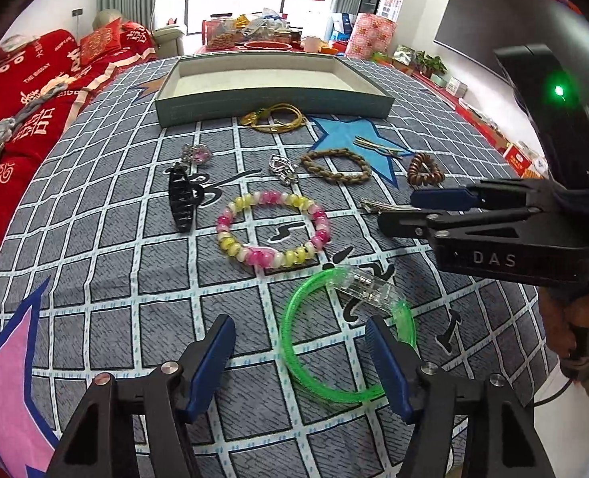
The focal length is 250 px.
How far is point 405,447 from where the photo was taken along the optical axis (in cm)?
8.7

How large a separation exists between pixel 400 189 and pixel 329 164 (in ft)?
0.223

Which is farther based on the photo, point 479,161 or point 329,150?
point 479,161

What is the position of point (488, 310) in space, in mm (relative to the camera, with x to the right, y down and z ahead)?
(153, 54, 144)

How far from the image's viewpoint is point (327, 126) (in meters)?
0.254

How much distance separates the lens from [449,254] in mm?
96

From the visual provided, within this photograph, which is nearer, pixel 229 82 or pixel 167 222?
pixel 167 222

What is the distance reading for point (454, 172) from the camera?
249 millimetres

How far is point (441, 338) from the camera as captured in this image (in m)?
0.128

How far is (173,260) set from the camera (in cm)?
13.9

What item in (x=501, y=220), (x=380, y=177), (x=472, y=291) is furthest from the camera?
(x=380, y=177)

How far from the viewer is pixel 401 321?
124 mm

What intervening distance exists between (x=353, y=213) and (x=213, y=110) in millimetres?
184

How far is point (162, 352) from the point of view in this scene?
0.106 metres

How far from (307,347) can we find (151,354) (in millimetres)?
85

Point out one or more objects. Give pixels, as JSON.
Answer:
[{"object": "bangle", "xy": [317, 386]}]

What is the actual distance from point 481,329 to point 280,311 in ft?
0.485

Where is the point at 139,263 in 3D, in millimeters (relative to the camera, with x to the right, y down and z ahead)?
(-98, 14, 134)
